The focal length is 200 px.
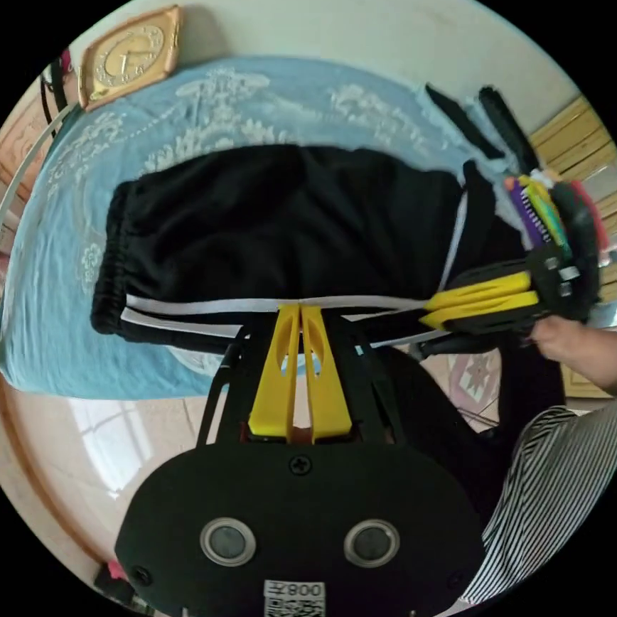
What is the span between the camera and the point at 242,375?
0.250 feet

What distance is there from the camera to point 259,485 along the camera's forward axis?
4.0 centimetres

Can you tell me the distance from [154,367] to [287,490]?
252 mm

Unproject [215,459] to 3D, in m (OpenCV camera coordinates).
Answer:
(-0.027, 0.044, 0.044)

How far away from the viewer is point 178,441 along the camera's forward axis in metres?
0.69

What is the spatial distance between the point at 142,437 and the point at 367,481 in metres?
1.19

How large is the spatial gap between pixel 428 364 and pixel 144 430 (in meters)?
1.54

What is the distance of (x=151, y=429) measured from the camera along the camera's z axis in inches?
26.15

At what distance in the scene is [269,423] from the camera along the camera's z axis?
6.1cm

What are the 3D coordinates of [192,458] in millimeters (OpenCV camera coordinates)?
(-35, 45, 43)

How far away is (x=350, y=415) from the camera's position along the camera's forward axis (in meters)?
0.07

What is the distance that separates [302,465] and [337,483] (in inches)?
0.47

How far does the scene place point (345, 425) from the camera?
0.06 meters

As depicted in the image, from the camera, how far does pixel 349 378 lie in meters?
0.08

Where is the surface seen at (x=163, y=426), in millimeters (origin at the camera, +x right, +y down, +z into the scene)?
(-681, 555, 683)

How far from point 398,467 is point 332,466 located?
20mm

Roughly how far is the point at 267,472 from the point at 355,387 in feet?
0.15

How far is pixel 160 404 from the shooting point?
694 millimetres
